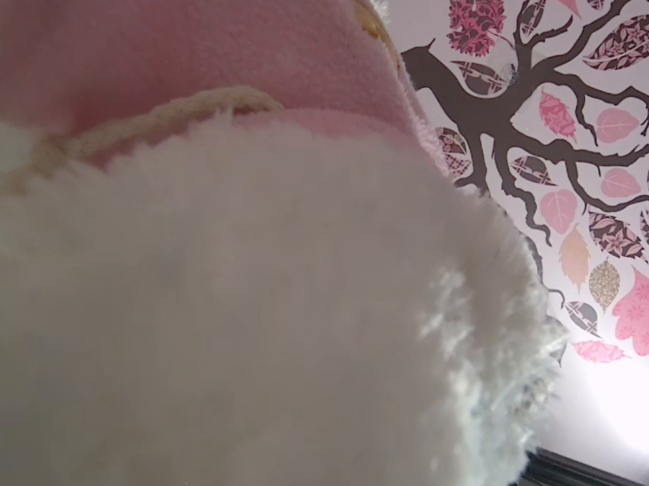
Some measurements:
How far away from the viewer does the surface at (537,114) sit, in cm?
67.2 centimeters
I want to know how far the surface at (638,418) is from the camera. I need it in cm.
82.1 centimeters
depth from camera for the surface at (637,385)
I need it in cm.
79.9 centimeters
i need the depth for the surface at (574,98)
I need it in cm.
65.5 centimeters
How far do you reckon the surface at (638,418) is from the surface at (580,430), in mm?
98 millimeters
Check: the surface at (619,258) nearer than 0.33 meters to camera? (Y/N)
N
